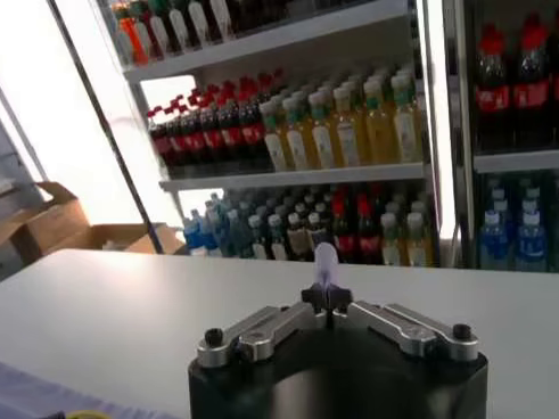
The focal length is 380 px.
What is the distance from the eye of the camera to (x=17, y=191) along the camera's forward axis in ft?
9.532

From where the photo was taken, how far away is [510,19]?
2.951 ft

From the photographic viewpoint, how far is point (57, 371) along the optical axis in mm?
430

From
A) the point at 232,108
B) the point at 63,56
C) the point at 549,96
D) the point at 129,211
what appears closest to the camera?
the point at 549,96

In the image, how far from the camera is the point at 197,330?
16.61 inches

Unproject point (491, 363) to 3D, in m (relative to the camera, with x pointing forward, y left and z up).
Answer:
(0.276, -0.164, -0.120)

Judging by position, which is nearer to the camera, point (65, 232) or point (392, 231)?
point (392, 231)

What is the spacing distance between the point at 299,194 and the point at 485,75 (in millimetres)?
692

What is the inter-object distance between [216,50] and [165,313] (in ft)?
2.520

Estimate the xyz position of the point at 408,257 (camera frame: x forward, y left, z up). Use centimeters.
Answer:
(99.5, -35.0, -13.1)

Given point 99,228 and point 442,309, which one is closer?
point 442,309

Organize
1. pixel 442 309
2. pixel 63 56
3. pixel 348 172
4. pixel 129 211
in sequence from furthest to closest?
pixel 129 211, pixel 63 56, pixel 348 172, pixel 442 309

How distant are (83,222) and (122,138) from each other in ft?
2.628

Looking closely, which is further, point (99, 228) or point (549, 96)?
point (99, 228)

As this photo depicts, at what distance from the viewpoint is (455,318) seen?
32.6 centimetres

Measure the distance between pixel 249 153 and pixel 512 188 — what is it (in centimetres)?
72.7

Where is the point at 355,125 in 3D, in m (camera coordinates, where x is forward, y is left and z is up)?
(0.917, -0.189, 0.206)

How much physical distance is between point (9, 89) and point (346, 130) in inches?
99.92

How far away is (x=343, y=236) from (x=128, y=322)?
67.1 centimetres

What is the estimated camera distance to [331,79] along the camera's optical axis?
3.760 feet

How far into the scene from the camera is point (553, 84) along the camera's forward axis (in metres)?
0.692

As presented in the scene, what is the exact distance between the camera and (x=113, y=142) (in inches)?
47.95

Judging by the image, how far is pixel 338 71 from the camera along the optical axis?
1.153m
